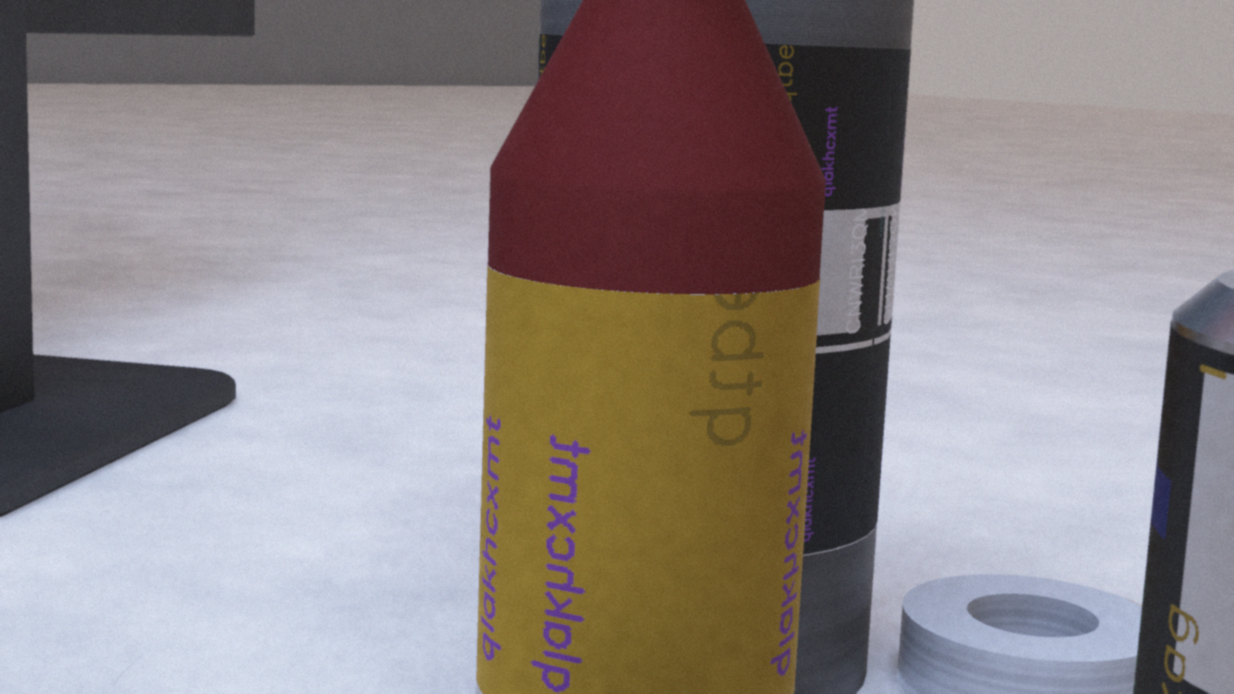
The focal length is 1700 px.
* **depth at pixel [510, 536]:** 31.9cm
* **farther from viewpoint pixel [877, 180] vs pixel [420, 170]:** pixel [420, 170]
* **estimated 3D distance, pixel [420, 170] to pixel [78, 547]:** 138.1cm
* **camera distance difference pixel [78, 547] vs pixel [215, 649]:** 7.7cm
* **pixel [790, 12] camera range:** 36.3cm
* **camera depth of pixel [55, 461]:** 56.0cm
